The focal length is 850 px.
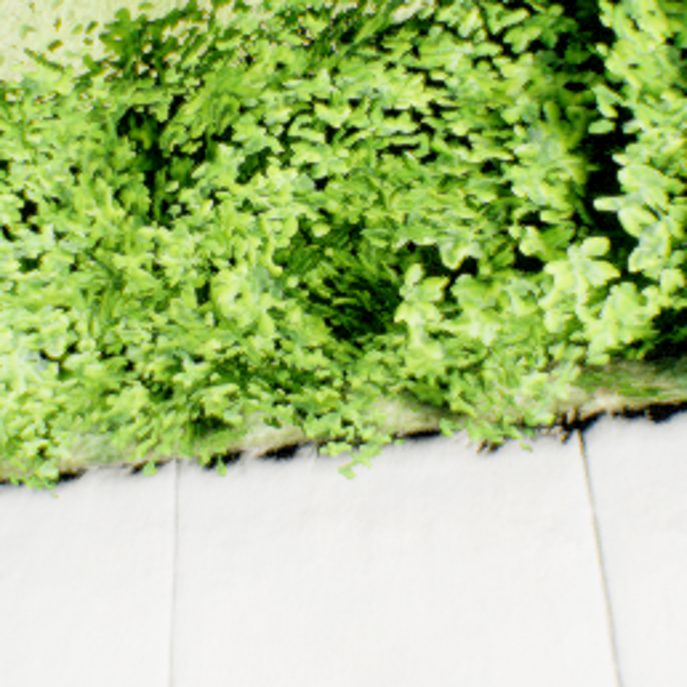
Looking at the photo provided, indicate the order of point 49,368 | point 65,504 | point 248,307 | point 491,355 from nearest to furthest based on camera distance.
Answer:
point 248,307
point 49,368
point 491,355
point 65,504

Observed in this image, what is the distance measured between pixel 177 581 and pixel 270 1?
2487 mm

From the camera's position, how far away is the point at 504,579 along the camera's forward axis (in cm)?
337

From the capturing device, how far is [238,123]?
228 centimetres

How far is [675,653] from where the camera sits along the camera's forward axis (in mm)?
3109

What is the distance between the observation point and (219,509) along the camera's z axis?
387cm

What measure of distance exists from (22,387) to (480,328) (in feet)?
4.66

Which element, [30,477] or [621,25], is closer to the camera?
[621,25]

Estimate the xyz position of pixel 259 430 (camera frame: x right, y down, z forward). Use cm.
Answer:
(-39, 36, 391)

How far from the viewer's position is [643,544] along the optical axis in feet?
10.6

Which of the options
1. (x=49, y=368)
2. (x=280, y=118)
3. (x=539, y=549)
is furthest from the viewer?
(x=539, y=549)

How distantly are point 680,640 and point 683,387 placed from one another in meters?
0.86

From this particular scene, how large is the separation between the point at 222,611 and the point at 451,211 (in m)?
2.31

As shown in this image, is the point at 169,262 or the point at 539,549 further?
the point at 539,549

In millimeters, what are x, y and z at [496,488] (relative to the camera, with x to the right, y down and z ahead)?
(576, 531, 3470)

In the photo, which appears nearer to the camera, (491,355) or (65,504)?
(491,355)

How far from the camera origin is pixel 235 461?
3915mm

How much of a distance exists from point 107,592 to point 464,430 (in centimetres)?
177

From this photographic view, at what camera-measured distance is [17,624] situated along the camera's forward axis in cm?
407

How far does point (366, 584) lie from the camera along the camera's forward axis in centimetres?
355

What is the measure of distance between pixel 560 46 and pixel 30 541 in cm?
328

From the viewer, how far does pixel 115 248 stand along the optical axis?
8.11 ft

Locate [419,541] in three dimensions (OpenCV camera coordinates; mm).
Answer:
(279, 745, 3519)
